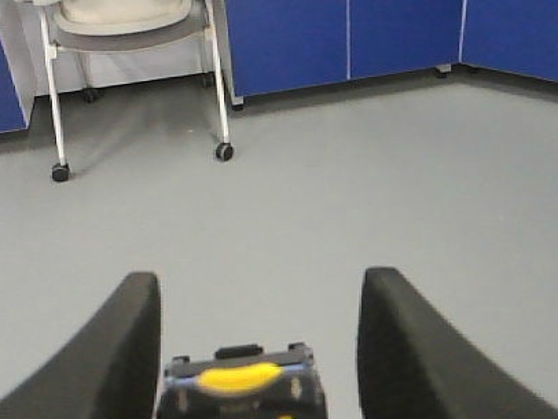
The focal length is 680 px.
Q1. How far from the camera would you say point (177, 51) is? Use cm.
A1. 241 cm

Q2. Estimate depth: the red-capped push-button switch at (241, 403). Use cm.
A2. 10 cm

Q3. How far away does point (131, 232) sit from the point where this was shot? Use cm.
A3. 178 cm

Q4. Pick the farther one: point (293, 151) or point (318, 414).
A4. point (293, 151)

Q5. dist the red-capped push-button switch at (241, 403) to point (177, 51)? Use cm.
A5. 241 cm

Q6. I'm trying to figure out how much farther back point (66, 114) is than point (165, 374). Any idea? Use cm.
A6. 223 cm

